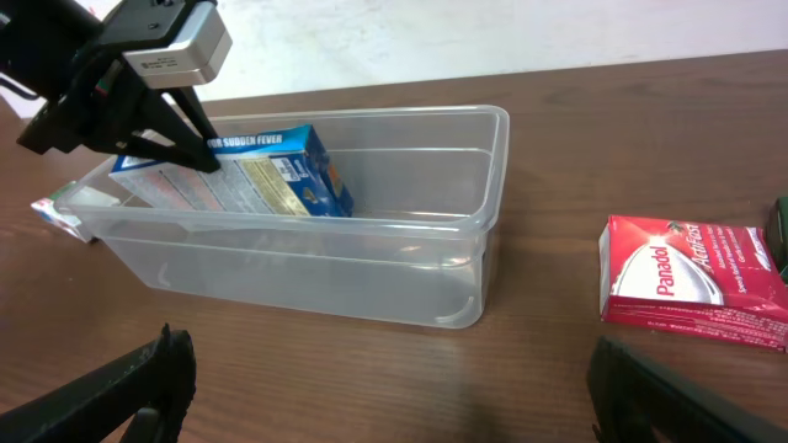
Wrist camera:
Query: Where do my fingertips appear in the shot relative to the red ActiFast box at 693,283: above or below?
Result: In the shot, the fingertips are below the red ActiFast box at 693,283.
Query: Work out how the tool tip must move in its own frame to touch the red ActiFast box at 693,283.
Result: It's 6.5 inches right, 2.0 inches down and 4.4 inches forward.
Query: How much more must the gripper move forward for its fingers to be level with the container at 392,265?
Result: 4.4 inches.
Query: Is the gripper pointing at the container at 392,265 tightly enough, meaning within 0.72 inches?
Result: no
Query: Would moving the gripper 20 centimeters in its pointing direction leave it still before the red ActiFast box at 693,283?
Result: no
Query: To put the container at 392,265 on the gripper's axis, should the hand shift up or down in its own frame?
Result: In the gripper's own frame, the vertical direction toward the container at 392,265 is down.
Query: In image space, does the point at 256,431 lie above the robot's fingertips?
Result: No.
